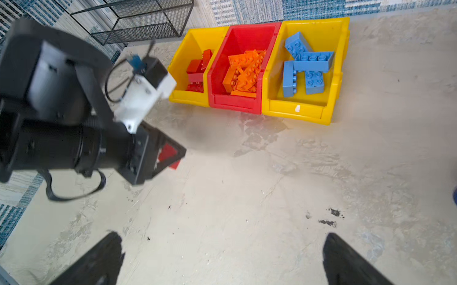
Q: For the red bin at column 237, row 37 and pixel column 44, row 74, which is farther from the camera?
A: the red bin at column 237, row 37
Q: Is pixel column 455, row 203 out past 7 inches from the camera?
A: yes
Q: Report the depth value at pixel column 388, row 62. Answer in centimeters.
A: roughly 38.6 centimeters
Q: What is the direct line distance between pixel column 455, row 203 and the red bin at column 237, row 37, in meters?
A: roughly 0.453 meters
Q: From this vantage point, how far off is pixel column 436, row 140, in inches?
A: roughly 12.3 inches
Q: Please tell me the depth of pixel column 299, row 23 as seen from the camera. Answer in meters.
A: roughly 0.394 meters
